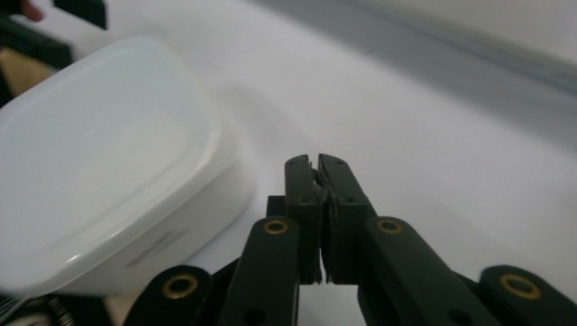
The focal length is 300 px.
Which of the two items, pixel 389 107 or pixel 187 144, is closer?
pixel 187 144

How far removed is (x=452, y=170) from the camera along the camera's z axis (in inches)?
6.48

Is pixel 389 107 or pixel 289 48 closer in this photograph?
pixel 389 107

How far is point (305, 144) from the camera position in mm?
193

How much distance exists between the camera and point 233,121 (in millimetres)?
214

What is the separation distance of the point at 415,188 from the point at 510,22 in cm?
13.1

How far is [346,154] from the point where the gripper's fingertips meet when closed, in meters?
0.077

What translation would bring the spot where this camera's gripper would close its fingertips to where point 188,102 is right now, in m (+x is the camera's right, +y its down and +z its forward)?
(-0.056, -0.035, 0.029)

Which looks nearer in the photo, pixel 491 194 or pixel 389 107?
pixel 491 194

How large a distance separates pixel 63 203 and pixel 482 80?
242 mm

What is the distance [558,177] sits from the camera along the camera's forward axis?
152 millimetres

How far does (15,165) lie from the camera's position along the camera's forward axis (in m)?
0.142

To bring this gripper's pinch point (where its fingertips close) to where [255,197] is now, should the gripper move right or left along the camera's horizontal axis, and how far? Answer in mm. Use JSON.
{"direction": "left", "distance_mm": 29}

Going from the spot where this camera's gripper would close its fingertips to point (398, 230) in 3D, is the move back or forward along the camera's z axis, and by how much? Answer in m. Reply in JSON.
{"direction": "back", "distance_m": 0.044}

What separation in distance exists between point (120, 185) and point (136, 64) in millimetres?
76

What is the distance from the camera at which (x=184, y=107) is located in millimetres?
140

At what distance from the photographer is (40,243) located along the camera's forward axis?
117 mm

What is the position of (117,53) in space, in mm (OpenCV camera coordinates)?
(-100, -64, 172)

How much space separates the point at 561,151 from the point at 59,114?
0.884ft

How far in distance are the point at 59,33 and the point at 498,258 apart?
447 millimetres

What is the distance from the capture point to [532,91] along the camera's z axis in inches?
7.06

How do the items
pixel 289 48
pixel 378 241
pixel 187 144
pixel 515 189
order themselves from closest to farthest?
pixel 378 241
pixel 187 144
pixel 515 189
pixel 289 48

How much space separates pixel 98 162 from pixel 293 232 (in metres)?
0.111

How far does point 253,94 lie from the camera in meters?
0.225

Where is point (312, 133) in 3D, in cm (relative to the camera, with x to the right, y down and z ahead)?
(1.6, -1.9, 19.6)

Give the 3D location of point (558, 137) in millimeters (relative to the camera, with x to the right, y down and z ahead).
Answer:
(150, -14, 162)

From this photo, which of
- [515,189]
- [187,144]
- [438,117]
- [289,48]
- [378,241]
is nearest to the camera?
[378,241]
